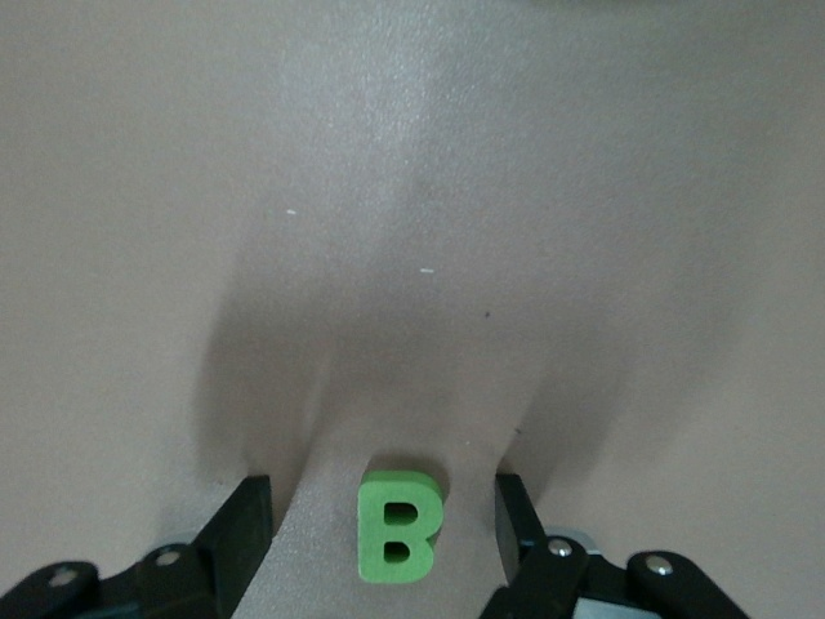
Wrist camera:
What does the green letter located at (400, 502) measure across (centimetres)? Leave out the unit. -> 2.4
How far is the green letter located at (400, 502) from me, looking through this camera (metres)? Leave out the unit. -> 0.145
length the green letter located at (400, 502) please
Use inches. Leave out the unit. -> 1.3
